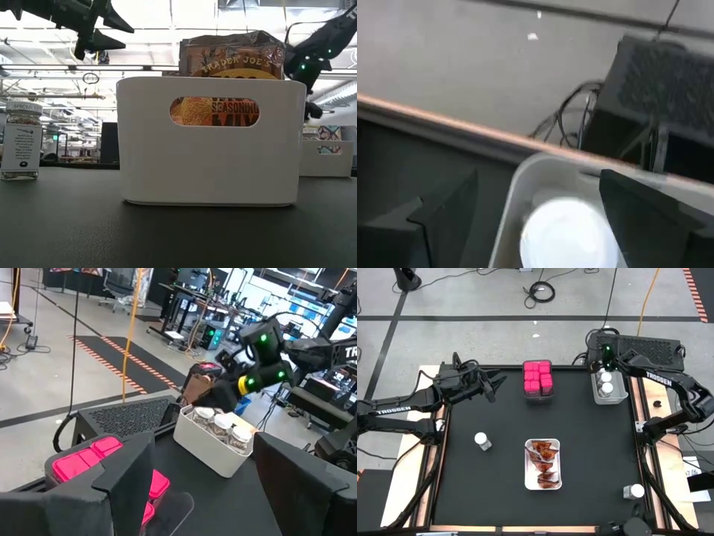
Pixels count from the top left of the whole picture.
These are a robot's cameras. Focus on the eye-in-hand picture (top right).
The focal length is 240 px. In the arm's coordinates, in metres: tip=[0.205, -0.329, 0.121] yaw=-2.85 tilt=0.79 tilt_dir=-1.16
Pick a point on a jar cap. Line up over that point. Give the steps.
Jar cap: pixel (566, 235)
Going straight down, the gripper lands at: (545, 197)
Error right in the picture ≈ 0.010 m
Error up in the picture ≈ -0.024 m
Picture right, in the arm's axes = (cos(yaw), sin(yaw)) = (cos(-2.85), sin(-2.85)) = (-0.958, -0.287)
Picture up, in the arm's axes = (-sin(yaw), cos(yaw)) = (0.287, -0.958)
Move = error right · picture right + error up · picture up = 0.010 · (-0.958, -0.287) + (-0.024) · (0.287, -0.958) = (-0.016, 0.020) m
New position = tip + move = (0.205, -0.329) + (-0.016, 0.020) = (0.189, -0.309) m
Distance to move = √((-0.016)² + 0.020²) = 0.026 m
Lined up to begin with (within 0.02 m)? 0.026 ≥ 0.02, so no
